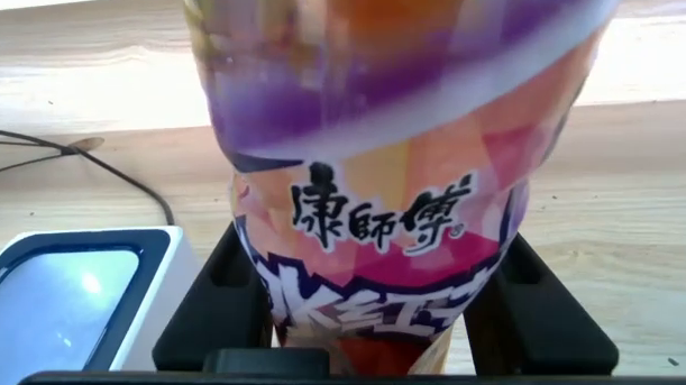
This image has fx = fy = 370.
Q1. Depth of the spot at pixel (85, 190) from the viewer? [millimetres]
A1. 345 mm

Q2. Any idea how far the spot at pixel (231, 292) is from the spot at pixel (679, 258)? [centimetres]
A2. 25.5 cm

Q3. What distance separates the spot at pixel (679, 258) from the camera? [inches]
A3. 8.3 in

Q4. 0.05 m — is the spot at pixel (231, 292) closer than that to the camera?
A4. No

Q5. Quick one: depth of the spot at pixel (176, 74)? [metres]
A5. 0.410 m

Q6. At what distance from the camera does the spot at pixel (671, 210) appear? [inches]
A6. 9.5 in

